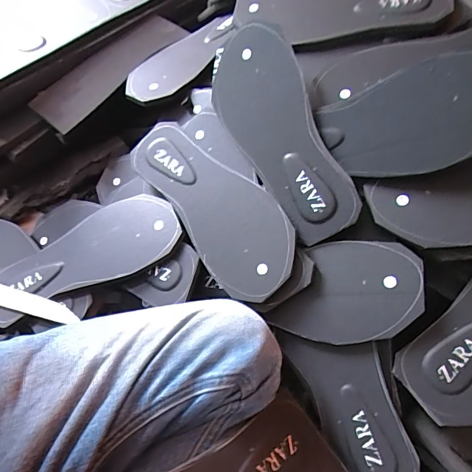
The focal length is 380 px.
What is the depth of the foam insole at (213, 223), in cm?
42.8
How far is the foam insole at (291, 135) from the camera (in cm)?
40.8
